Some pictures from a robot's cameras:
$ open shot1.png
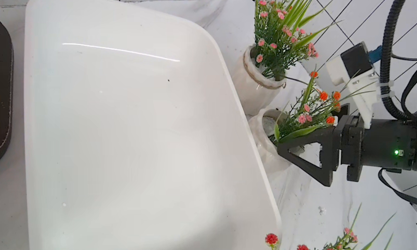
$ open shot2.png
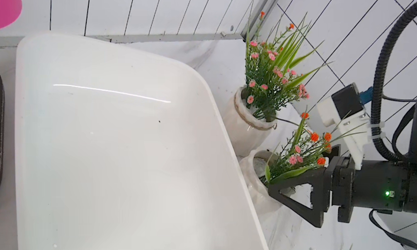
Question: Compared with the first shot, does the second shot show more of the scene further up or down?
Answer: Up

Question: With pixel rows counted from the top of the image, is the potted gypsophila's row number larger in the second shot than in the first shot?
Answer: Yes

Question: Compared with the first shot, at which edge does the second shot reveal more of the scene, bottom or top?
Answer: Top

